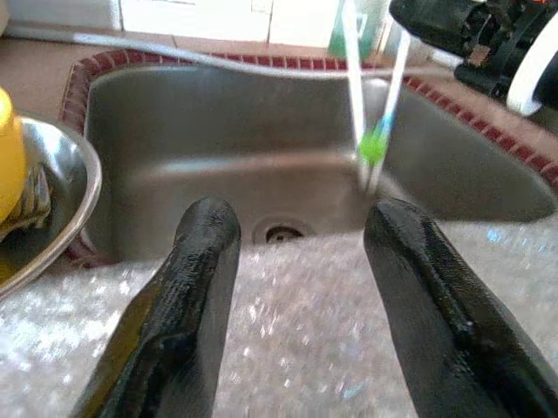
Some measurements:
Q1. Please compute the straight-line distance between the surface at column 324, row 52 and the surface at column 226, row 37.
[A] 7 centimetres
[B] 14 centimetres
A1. B

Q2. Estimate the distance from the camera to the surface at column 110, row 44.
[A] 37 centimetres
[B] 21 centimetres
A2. A

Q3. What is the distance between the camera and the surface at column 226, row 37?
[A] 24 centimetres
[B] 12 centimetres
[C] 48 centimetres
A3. C

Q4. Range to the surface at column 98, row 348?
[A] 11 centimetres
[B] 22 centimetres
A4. A

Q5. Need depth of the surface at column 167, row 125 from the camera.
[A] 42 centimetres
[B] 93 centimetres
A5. A

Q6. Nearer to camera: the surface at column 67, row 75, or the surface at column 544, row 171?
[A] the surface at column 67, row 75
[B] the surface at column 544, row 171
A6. A

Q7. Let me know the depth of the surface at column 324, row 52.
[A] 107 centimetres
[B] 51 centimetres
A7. B

